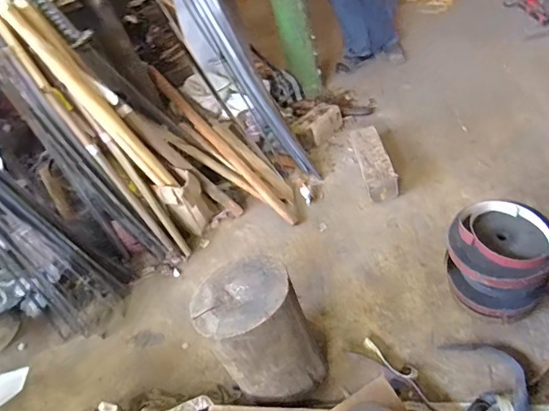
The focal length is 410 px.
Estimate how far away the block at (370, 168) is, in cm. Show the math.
Endpoints: (360, 128), (388, 200)
Real size ≈ 26.7 cm
Apparent size = √((388 − 360)² + (200 − 128)²) = 77 px
Depth = focal length × real size ÷ apparent size = 410 × 26.7 ÷ 77 = 142.2 cm
